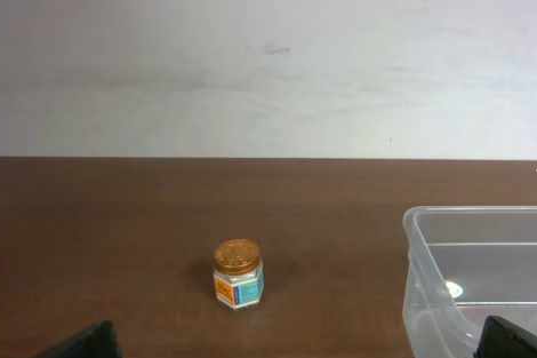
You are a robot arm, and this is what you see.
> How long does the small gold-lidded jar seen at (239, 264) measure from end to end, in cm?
About 6.1 cm.
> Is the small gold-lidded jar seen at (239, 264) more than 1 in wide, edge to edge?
Yes
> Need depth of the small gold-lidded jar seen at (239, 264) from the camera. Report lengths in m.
The small gold-lidded jar seen at (239, 264) sits about 0.319 m away.
